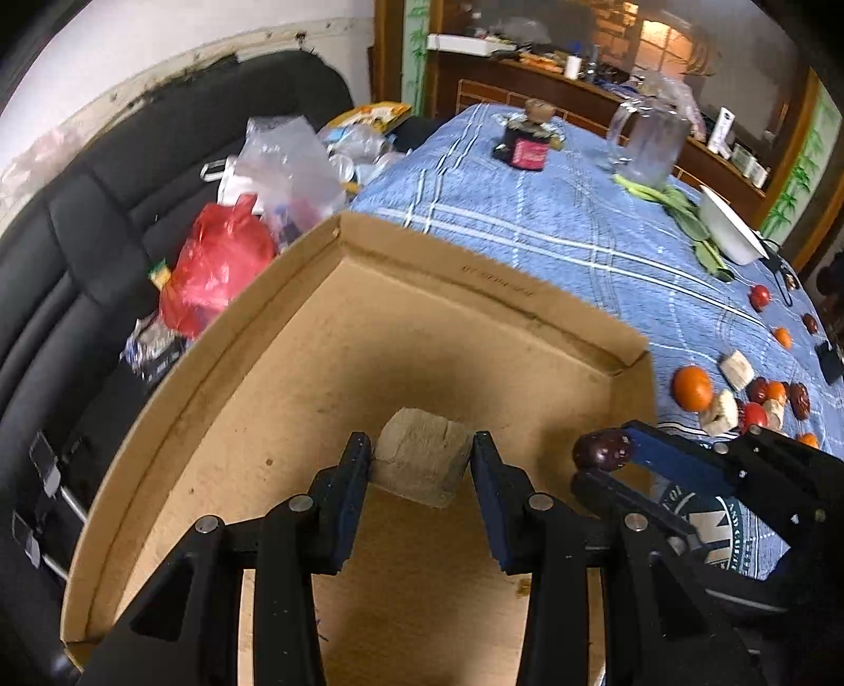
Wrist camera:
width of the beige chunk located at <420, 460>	0.032 m
